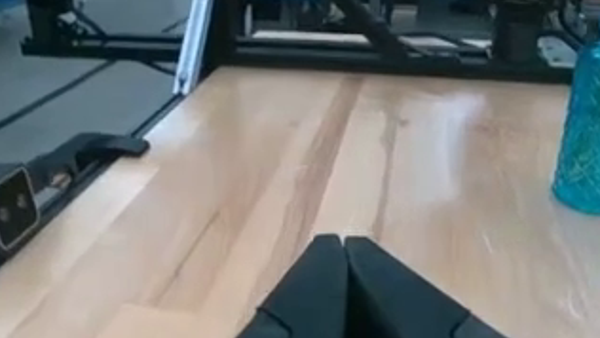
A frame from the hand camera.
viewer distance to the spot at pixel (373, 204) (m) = 0.454
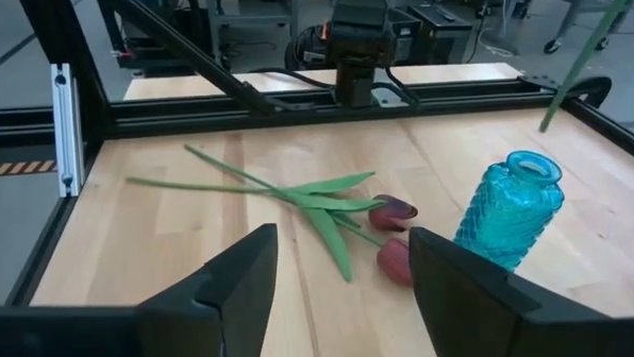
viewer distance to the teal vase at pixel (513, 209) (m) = 0.242
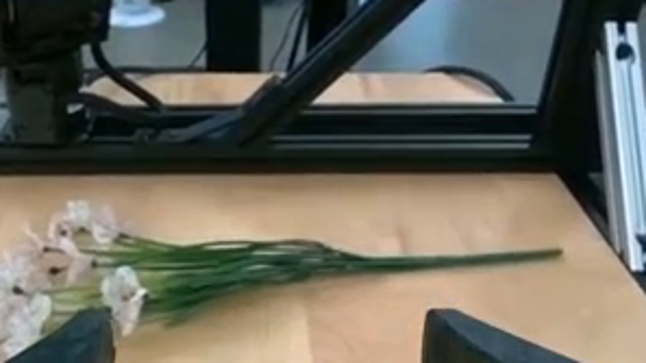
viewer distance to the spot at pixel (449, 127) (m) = 0.552
